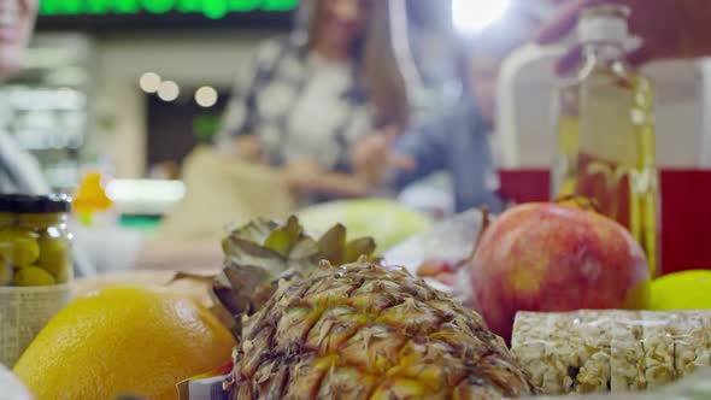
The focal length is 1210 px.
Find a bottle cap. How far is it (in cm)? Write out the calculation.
Position in the image: (604, 24)
Endpoints: (577, 29), (626, 21)
Span in the image = sqrt((626 - 577)^2 + (29 - 21)^2) = 50 px
Actual span ≈ 3.0 cm
Distance from the camera = focal length * actual span / span in the image = 1210 * 3.0 / 50 = 72.6 cm
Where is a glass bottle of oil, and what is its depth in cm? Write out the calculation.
Position in the image: (610, 130)
Endpoints: (593, 7), (653, 275)
Span in the image = sqrt((653 - 593)^2 + (275 - 7)^2) = 275 px
Actual span ≈ 17.4 cm
Distance from the camera = focal length * actual span / span in the image = 1210 * 17.4 / 275 = 76.6 cm
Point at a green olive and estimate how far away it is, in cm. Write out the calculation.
Position in the image: (41, 219)
Endpoints: (18, 221), (65, 219)
Span in the image = sqrt((65 - 18)^2 + (221 - 219)^2) = 47 px
Actual span ≈ 2.4 cm
Distance from the camera = focal length * actual span / span in the image = 1210 * 2.4 / 47 = 61.8 cm
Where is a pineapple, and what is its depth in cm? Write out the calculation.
Position in the image: (276, 262)
Endpoints: (212, 287), (369, 237)
Span in the image = sqrt((369 - 212)^2 + (287 - 237)^2) = 165 px
Actual span ≈ 9.0 cm
Distance from the camera = focal length * actual span / span in the image = 1210 * 9.0 / 165 = 66.0 cm
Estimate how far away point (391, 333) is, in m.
0.537
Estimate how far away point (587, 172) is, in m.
0.765
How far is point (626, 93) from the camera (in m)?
0.775
